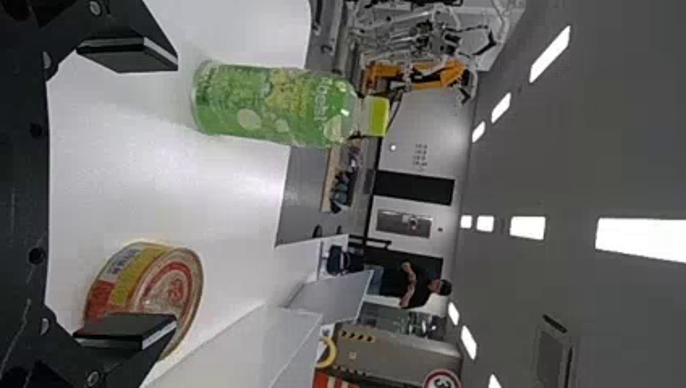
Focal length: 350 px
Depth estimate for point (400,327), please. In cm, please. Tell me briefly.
Relative to the camera, point (400,327) sits at a depth of 1014.2 cm.
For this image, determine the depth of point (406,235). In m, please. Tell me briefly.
The camera is separated from point (406,235) by 10.431 m.
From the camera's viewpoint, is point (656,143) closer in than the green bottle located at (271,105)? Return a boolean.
false
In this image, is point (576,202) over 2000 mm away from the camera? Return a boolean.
true
